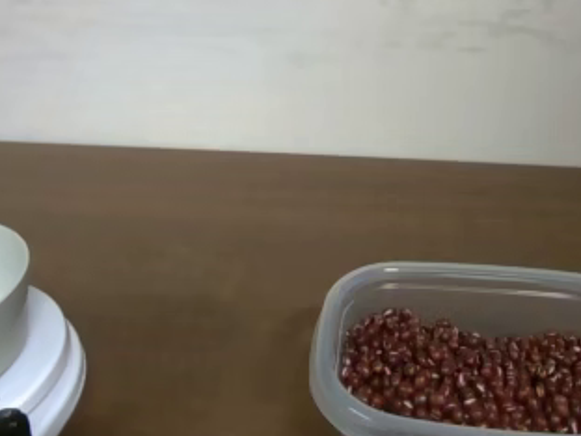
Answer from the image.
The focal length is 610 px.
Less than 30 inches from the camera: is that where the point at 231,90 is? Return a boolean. true
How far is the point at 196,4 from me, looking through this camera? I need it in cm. 57.8 centimetres or so.
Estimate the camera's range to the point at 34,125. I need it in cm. Roughly 66.6 centimetres from the viewpoint.
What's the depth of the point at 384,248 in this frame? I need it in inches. Estimated at 18.3 inches.
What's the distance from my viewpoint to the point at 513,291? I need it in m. I'd estimate 0.303 metres.
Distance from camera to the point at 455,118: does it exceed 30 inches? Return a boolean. false
